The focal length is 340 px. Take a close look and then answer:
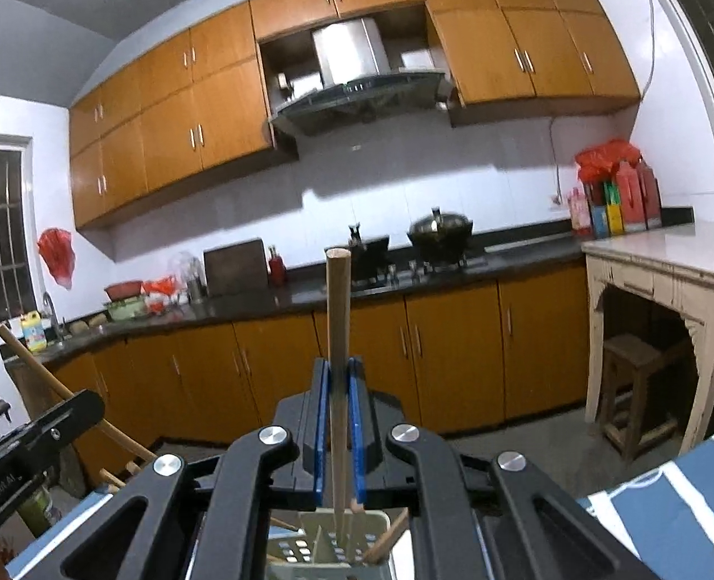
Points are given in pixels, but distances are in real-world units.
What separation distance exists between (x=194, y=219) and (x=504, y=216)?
6.268 ft

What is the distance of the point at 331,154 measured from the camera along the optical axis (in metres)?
1.846

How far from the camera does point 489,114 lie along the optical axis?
59.83 inches

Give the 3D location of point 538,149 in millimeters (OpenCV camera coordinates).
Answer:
(1056, -794, 1657)

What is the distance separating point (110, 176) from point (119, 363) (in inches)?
46.23

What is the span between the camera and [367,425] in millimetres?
82

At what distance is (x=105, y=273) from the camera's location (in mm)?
2110

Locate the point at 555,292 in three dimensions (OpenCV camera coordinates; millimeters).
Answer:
(814, 15, 1240)

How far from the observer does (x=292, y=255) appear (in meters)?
1.978

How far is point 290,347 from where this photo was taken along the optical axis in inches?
57.32

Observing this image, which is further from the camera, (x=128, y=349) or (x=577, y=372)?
(x=128, y=349)

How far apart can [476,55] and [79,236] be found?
2.743 m

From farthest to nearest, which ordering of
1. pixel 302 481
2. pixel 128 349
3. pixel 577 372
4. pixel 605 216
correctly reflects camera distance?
pixel 128 349 > pixel 605 216 > pixel 577 372 > pixel 302 481

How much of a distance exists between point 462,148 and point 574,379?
132.8cm

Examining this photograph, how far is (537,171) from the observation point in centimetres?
168.3

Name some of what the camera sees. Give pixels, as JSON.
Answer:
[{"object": "plain wooden stick", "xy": [338, 365]}]

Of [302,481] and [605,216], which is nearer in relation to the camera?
[302,481]

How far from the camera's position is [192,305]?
190.9 centimetres
